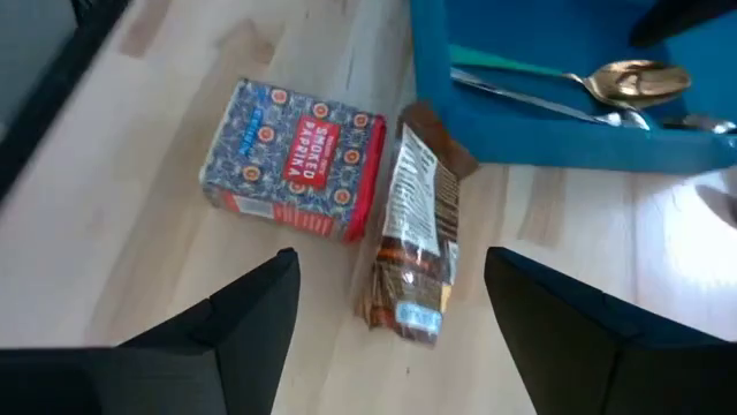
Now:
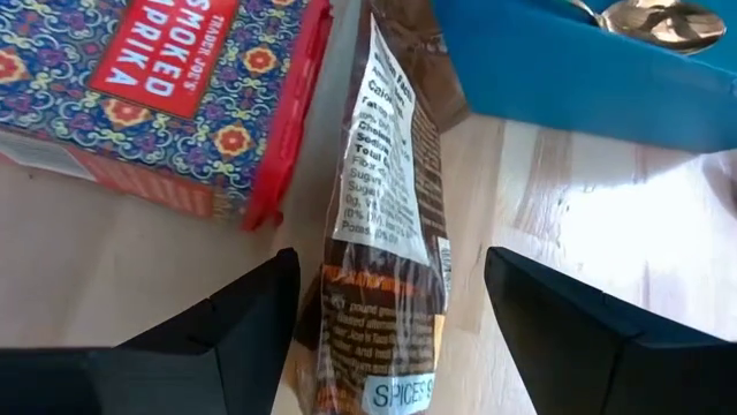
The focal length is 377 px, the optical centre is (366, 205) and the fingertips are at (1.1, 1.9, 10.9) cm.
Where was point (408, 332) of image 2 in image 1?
[423, 286]
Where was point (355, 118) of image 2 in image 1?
[394, 176]
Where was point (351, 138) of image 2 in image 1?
[392, 186]
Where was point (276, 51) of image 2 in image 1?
[360, 151]
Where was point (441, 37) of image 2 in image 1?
[447, 131]
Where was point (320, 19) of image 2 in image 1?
[380, 132]
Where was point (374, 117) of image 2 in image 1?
[405, 175]
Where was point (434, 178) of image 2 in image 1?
[452, 207]
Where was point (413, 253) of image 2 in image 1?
[429, 247]
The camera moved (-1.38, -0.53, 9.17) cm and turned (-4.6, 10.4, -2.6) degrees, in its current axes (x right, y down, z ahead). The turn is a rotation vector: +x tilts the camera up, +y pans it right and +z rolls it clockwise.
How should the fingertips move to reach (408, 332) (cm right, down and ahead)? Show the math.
In image 1: (423, 286)
Lens distortion: small
Without the rotation = (423, 286) rotated by (4.6, -10.4, 2.6) degrees = (351, 255)
Shift in y = 255 - 332 = -77 px
Pixels from centre = 255 - 205 = 50 px
Depth = (focal length * move down - pixels from centre * move ahead) / shift = (377 * (-0.53) - 50 * 9.17) / (-77) = (-199.81 - 458.5) / (-77) = -658.31 / (-77) = 8.5 cm
Right of the camera = (x - centre x) * depth / focal length = (408 - 366) * 8.5 / 377 = 0.9 cm
Down from the camera = (y - centre y) * depth / focal length = (332 - 205) * 8.5 / 377 = 2.9 cm
Offset = (right, down, depth) - fingertips = (0.9, 2.9, 8.5) - (1.1, 1.9, 10.9) = (-0.2, 1.0, -2.4) cm
Between the fingers? maybe
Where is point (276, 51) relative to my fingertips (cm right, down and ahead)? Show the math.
In image 1: (360, 151)
Lens distortion: small
Without the rotation = (360, 151) rotated by (4.6, -10.4, 2.6) degrees = (293, 116)
Shift in y = 116 - 51 = 65 px
Pixels from centre = 116 - 205 = -89 px
Depth = (focal length * move down - pixels from centre * move ahead) / shift = (377 * (-0.53) - (-89) * 9.17) / 65 = (-199.81 - (-816.13)) / 65 = 616.32 / 65 = 9.5 cm
Right of the camera = (x - centre x) * depth / focal length = (276 - 366) * 9.5 / 377 = -2.3 cm
Down from the camera = (y - centre y) * depth / focal length = (51 - 205) * 9.5 / 377 = -3.9 cm
Offset = (right, down, depth) - fingertips = (-2.3, -3.9, 9.5) - (1.1, 1.9, 10.9) = (-3.4, -5.8, -1.4) cm
Between the fingers? no
